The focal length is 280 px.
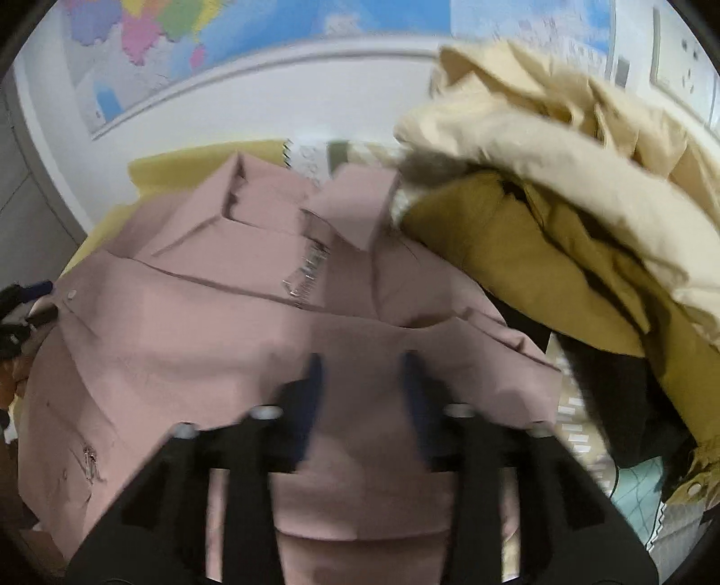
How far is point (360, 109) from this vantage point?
231 mm

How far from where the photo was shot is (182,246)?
223mm

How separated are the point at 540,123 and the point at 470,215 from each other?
69mm

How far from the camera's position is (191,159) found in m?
0.325

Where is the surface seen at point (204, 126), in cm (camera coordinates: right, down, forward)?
(-21.3, -22.9, 29.0)

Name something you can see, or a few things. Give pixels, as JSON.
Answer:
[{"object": "pink garment", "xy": [203, 324]}]

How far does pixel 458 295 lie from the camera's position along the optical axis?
141 millimetres

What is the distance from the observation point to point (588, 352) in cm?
13.5

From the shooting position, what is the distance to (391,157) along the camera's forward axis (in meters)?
0.253

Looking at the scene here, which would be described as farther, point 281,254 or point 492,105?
point 281,254

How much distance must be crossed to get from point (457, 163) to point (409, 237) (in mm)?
113

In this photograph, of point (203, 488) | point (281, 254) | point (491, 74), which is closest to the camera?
point (203, 488)

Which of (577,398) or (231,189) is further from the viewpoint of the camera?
(231,189)

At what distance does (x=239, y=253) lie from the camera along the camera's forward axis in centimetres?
20.6

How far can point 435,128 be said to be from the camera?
5.53 inches

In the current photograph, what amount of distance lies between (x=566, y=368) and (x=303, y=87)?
1.092 feet

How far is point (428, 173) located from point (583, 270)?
0.181 meters

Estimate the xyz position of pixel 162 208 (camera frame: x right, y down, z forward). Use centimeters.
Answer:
(-23.2, -9.9, 25.7)
